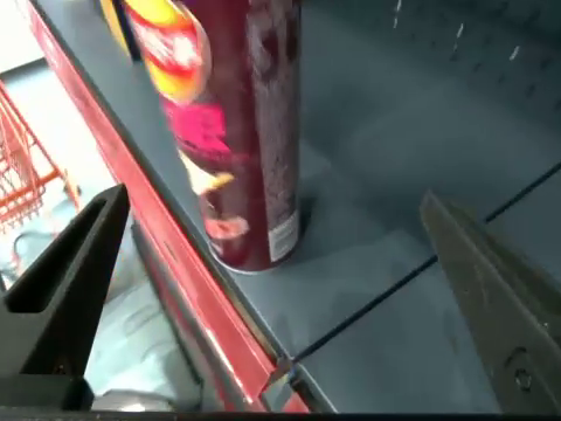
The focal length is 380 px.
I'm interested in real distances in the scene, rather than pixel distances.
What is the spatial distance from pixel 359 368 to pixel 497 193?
180 mm

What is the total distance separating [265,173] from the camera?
18.8cm

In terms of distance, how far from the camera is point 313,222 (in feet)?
0.955

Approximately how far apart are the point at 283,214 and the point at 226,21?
0.392ft

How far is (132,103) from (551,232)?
38.9 cm

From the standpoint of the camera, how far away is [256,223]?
8.50 inches

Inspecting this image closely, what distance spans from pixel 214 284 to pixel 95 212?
0.174 meters

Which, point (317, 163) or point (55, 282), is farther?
point (317, 163)

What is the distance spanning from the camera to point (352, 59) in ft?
1.427

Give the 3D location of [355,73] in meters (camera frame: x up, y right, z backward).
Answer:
(0.147, 0.080, -0.416)

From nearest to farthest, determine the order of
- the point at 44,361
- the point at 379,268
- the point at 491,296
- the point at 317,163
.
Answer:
the point at 44,361
the point at 491,296
the point at 379,268
the point at 317,163

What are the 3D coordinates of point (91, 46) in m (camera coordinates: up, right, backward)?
(0.217, -0.248, -0.483)

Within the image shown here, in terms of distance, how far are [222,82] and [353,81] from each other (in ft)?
0.966

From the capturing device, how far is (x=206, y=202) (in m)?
0.210

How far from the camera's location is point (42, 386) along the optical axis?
0.059 m

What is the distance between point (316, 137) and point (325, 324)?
0.177 meters

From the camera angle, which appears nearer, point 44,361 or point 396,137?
point 44,361

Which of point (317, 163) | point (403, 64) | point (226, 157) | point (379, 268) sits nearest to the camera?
point (226, 157)

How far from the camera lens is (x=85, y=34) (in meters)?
0.503

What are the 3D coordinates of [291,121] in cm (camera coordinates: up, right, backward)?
(4.1, 0.5, -17.8)

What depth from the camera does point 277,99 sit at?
161 millimetres

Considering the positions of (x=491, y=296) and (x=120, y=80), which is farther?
(x=120, y=80)

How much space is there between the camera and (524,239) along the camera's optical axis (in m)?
0.282
